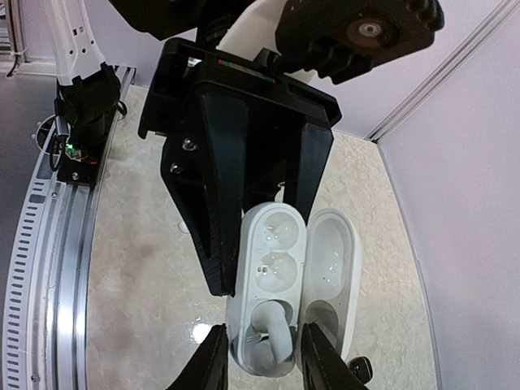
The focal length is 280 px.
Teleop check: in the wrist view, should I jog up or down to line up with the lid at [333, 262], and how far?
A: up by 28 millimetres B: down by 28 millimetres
A: up by 28 millimetres
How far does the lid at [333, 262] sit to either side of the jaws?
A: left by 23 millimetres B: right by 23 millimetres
B: right by 23 millimetres
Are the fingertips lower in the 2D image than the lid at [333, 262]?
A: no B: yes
B: yes
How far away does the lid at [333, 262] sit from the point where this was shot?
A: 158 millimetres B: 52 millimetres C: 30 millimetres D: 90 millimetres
D: 90 millimetres
